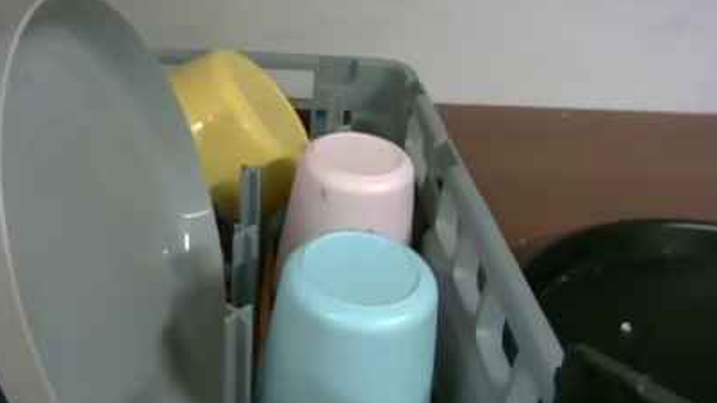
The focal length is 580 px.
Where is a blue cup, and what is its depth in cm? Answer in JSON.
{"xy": [350, 352], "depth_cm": 19.6}
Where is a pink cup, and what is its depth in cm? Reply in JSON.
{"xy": [354, 184], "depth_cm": 27.0}
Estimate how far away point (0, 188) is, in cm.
13.3
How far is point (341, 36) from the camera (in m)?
0.596
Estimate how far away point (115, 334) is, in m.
0.230
